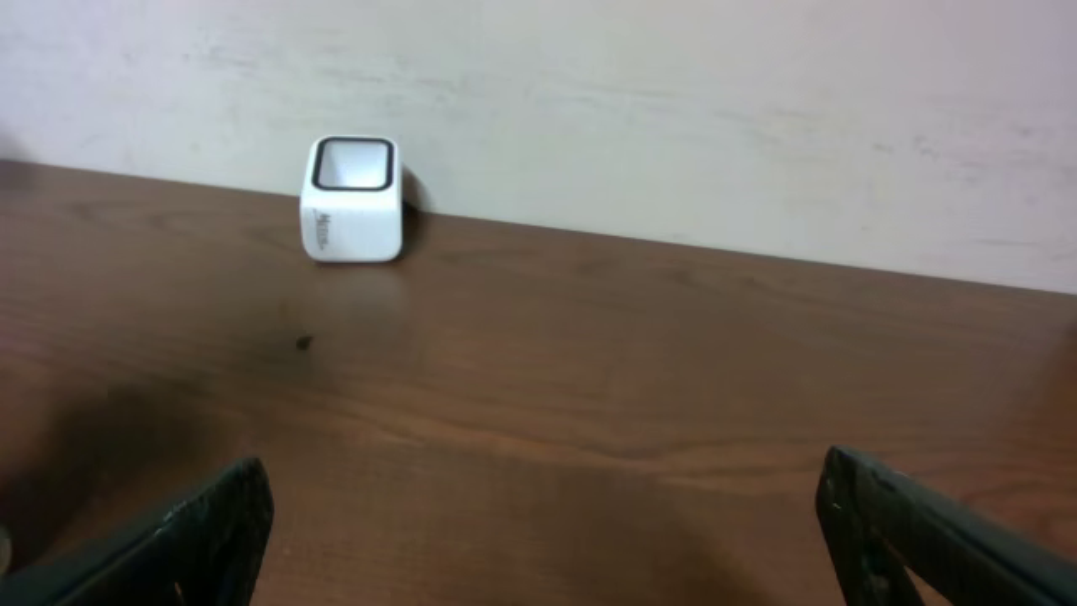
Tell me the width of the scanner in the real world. The true width of the scanner is 8.6 centimeters.
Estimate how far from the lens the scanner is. In camera coordinates, the scanner has a depth of 47.1 centimeters.
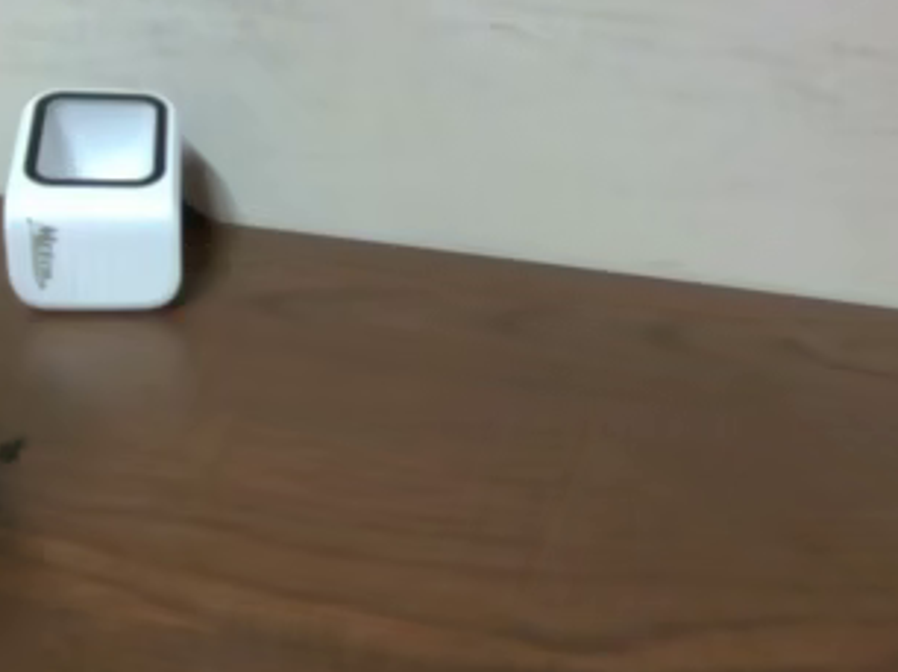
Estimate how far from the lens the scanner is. In camera coordinates, the scanner has a depth of 47.1 centimeters.
